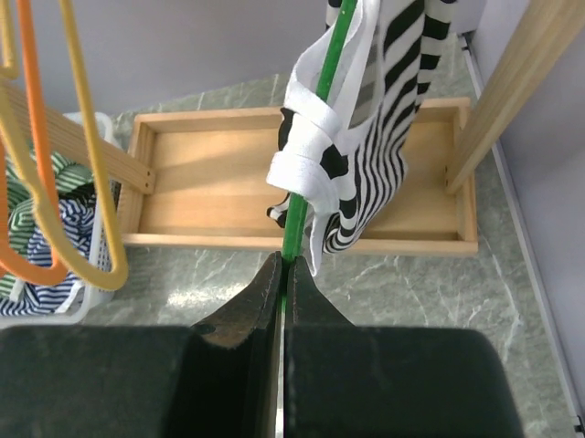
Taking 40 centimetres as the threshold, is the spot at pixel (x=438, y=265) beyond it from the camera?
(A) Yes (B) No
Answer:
A
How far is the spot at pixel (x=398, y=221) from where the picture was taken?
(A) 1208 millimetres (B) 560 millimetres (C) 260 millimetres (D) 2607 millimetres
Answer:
B
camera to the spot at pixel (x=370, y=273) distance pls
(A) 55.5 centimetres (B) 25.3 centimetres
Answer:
A
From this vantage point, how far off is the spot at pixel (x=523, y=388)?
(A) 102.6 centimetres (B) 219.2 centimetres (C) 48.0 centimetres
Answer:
C
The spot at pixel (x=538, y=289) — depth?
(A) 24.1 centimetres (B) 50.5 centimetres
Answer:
B
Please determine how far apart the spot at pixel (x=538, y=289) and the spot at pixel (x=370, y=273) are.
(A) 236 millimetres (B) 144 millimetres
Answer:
A
